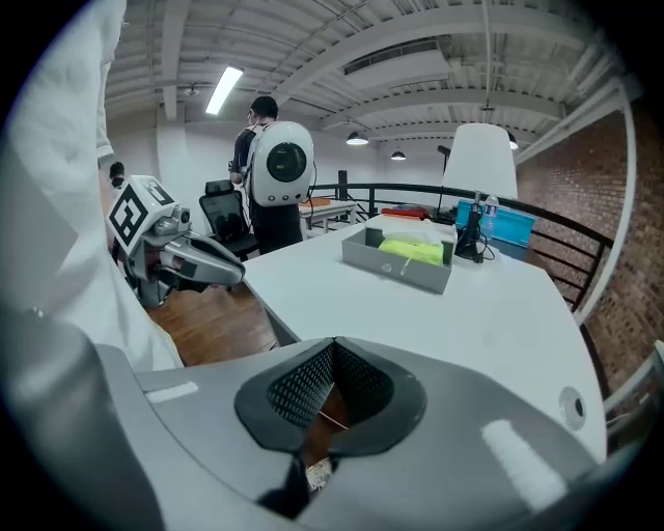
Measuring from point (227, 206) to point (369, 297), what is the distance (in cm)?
198.2

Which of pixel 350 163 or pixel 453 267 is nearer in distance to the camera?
pixel 453 267

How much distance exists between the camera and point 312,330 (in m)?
0.21

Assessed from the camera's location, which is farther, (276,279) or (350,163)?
(350,163)

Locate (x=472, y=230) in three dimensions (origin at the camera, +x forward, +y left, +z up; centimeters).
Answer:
(36.2, -40.3, 9.6)

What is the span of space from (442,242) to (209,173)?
384.2 cm

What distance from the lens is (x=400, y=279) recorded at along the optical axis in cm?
30.4

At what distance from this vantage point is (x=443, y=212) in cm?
104.5

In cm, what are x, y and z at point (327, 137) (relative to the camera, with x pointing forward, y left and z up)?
(388.3, 19.1, 373.1)

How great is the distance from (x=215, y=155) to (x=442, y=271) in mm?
4004

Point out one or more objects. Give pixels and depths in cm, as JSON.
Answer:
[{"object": "container", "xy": [394, 267], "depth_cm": 29.9}]

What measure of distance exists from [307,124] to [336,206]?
3.76 meters

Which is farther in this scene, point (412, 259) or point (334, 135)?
point (334, 135)

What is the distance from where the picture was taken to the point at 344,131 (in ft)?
13.44

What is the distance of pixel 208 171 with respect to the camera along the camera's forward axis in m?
2.35

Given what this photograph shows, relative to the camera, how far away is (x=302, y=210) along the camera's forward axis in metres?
1.33

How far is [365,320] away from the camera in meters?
0.22

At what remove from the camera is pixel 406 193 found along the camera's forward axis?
166.13 inches
